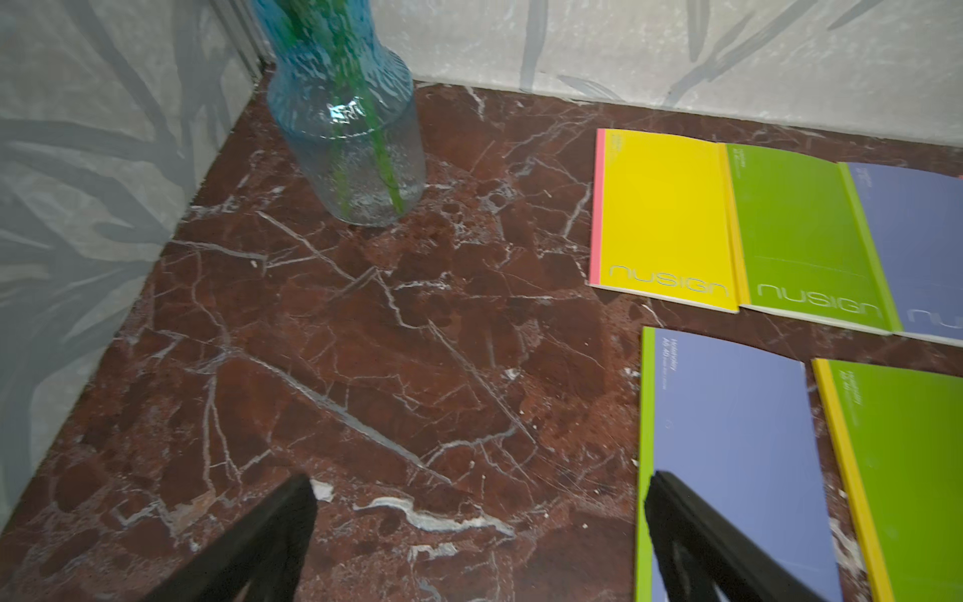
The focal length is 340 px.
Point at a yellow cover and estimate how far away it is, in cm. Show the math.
Location: (660, 203)
Endpoints: (593, 215), (728, 224)
Span in pixels = √((728 − 593)² + (224 − 215)²) = 135 px
True span ≈ 15.0 cm
Depth = focal length × true span / span in pixels = 340 × 15.0 / 135 = 37.8 cm
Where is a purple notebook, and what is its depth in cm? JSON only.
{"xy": [734, 437], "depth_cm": 29.1}
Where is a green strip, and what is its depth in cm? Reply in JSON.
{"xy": [860, 224], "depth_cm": 37.9}
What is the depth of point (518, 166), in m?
0.41
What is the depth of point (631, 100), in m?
0.48
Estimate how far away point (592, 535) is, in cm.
26.0
